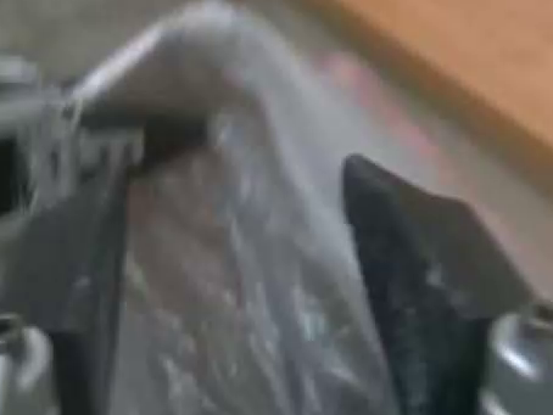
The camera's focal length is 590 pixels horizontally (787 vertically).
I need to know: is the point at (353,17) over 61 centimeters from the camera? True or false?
False

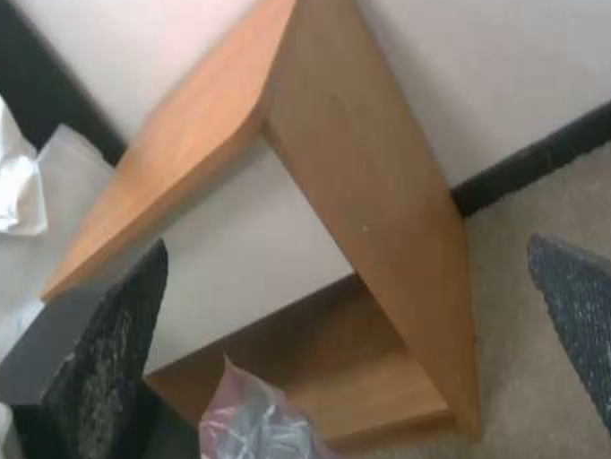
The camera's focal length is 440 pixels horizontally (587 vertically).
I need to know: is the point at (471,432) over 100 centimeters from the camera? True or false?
False

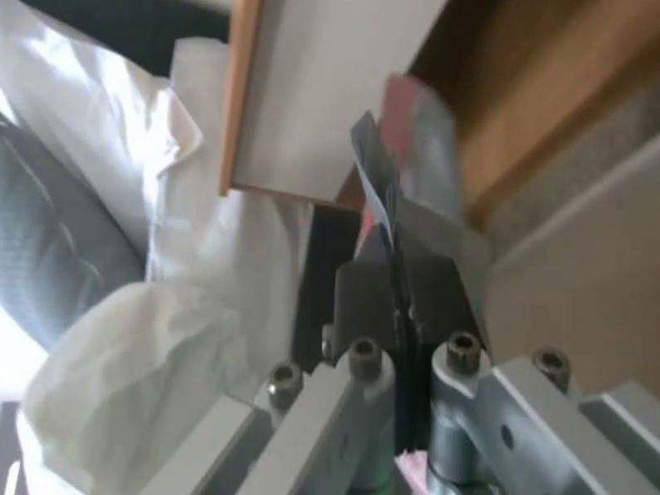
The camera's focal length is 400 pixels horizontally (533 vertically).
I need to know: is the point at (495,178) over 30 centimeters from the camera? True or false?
True

